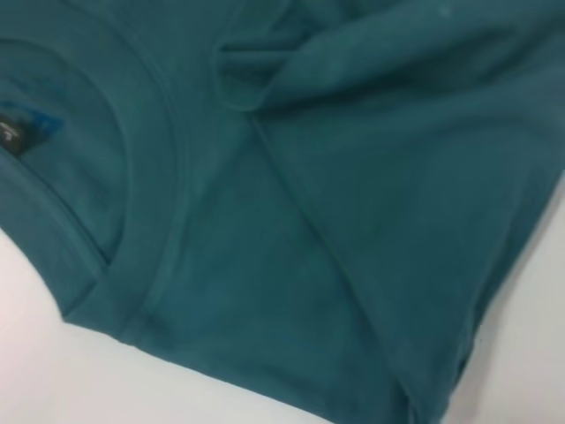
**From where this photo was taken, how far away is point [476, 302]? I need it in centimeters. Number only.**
22.8

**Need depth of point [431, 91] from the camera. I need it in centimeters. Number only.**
23.6

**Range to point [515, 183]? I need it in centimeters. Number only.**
23.0

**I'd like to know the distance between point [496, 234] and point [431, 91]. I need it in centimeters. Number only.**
6.8

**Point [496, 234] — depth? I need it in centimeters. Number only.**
22.9

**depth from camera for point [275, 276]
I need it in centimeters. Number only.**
23.6

